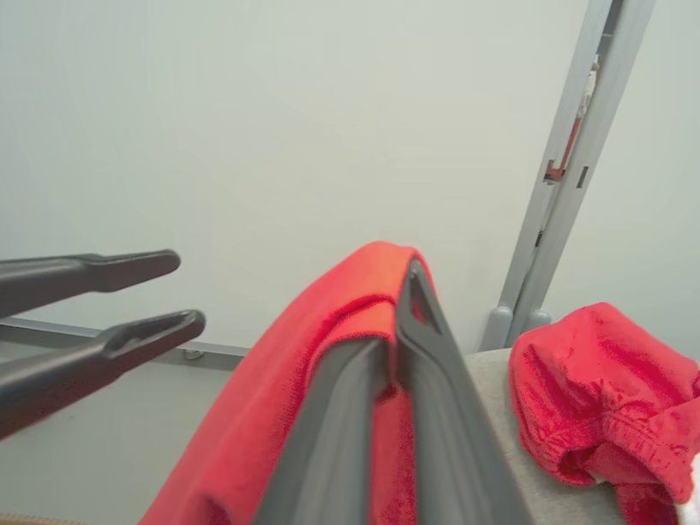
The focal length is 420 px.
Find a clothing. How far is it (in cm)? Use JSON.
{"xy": [637, 422], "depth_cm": 24.9}
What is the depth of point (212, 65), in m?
0.57
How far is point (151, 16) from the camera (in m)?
0.55
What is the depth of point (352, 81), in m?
0.58
